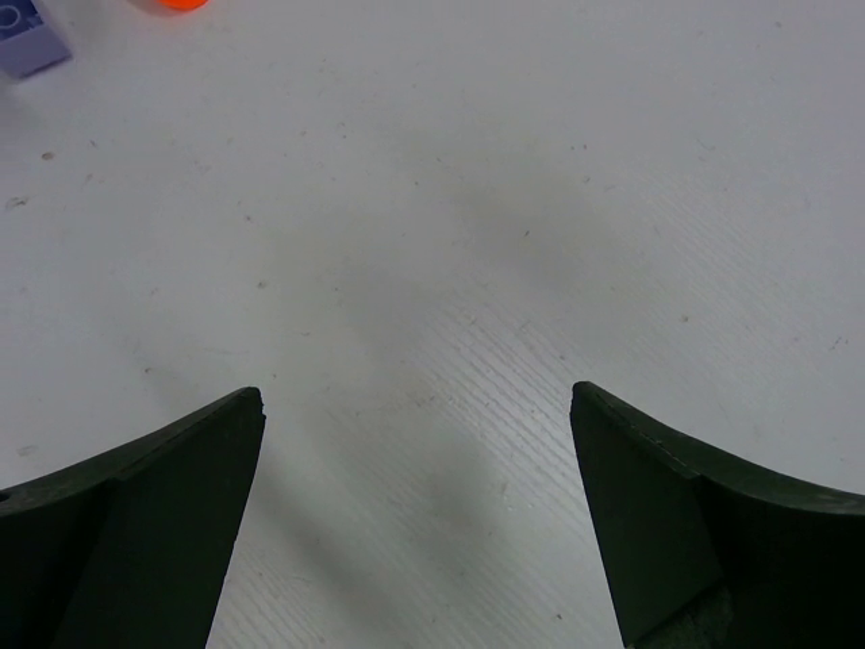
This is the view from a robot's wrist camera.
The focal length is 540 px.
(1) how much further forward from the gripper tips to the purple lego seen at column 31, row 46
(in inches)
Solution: Looks like 7.6 in.
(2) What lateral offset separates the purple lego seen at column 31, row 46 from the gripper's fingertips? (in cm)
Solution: Roughly 19.2 cm left for the purple lego seen at column 31, row 46.
